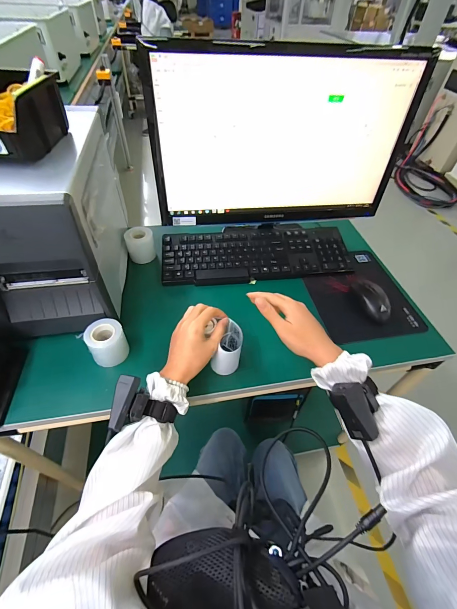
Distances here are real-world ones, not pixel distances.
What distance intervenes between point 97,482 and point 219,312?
0.914ft

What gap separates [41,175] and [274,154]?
0.413m

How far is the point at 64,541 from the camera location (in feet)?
0.917

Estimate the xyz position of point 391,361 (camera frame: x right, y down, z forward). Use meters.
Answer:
(0.321, 0.112, 0.564)

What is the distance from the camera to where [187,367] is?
423 millimetres

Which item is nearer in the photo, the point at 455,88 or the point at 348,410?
the point at 348,410

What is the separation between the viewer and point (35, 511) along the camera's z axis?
629 millimetres

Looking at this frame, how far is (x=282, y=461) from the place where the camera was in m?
0.695

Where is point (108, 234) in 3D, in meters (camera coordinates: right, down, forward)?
(-0.242, -0.142, 0.581)

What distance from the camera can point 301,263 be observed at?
65.7cm

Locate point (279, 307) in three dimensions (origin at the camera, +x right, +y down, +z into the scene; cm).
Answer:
(7.7, 0.4, 43.0)

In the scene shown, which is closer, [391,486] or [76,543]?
[76,543]

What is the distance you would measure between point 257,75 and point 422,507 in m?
0.645

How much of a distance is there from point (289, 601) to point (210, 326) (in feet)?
1.083

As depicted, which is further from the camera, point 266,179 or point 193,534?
point 266,179

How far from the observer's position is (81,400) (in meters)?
0.599

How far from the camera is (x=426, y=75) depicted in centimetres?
50.3

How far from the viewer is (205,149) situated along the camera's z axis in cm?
54.9

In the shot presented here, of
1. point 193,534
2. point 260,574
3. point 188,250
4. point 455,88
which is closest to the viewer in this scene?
point 260,574

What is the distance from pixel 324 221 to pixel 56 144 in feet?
2.089

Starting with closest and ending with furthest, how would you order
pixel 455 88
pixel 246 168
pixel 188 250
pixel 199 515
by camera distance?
pixel 199 515 < pixel 246 168 < pixel 188 250 < pixel 455 88

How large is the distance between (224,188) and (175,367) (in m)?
0.390

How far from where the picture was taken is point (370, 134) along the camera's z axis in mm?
562
